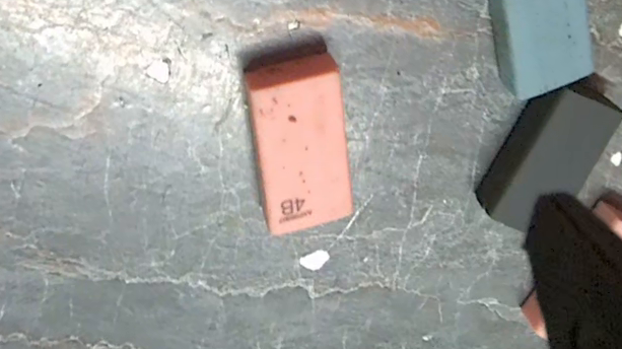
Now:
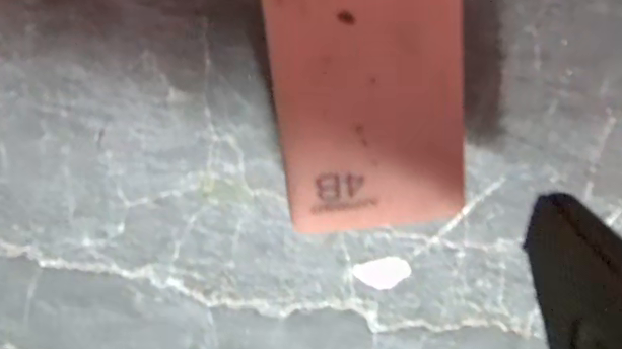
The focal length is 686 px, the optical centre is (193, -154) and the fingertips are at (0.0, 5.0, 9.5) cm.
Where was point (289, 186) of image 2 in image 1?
[265, 212]
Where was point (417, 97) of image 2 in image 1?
[328, 155]
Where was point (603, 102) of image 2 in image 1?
[415, 148]
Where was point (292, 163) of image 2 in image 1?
[267, 198]
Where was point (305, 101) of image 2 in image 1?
[273, 162]
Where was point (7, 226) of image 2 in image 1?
[109, 260]
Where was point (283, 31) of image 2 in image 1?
[263, 128]
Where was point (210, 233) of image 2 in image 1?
[222, 248]
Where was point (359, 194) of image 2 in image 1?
[303, 209]
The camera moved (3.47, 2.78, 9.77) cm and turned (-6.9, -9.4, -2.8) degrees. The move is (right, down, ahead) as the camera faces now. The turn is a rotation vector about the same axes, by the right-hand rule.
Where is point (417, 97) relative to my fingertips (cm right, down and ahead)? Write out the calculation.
In image 1: (328, 155)
Lens distortion: small, but non-square pixels can throw off triangulation
Estimated depth ≈ 9.0 cm
Right of the camera ≈ 2.9 cm
Down from the camera ≈ 3.1 cm
From the fingertips = (right, down, depth) − fingertips = (2.9, 3.1, 9.0) − (0.0, 5.0, 9.5) = (2.9, -1.9, -0.5) cm
Would closing now pinch that exact spot? no
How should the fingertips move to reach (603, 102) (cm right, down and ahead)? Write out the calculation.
In image 1: (415, 148)
Lens distortion: small
Corrected for the turn = (415, 148) rotated by (6.9, 9.4, 2.8) degrees = (520, 83)
Shift in x = 520 − 603 = -83 px
Pixels from centre = 520 − 193 = 327 px
Depth = (focal length × move right − pixels from centre × move ahead) / shift = (686 × 3.47 − 327 × 9.77) / (-83) = (2380.42 − 3194.79) / (-83) = -814.37 / (-83) = 9.8 cm
Right of the camera ≈ 5.9 cm
Down from the camera ≈ 3.4 cm
From the fingertips = (right, down, depth) − fingertips = (5.9, 3.4, 9.8) − (0.0, 5.0, 9.5) = (5.9, -1.6, 0.3) cm
Would closing now pinch that exact spot? no
